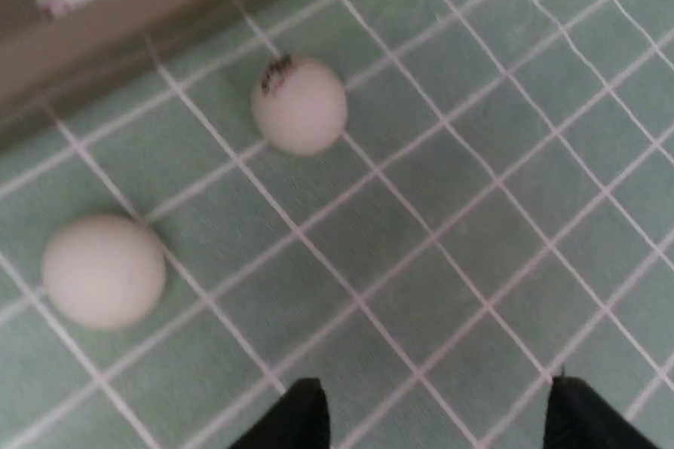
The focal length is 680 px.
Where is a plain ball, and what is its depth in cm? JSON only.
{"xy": [105, 273], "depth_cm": 23.4}
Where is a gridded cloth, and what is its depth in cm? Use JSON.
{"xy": [598, 204], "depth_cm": 34.9}
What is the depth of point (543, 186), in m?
0.34
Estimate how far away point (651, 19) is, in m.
0.40
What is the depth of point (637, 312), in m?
0.34
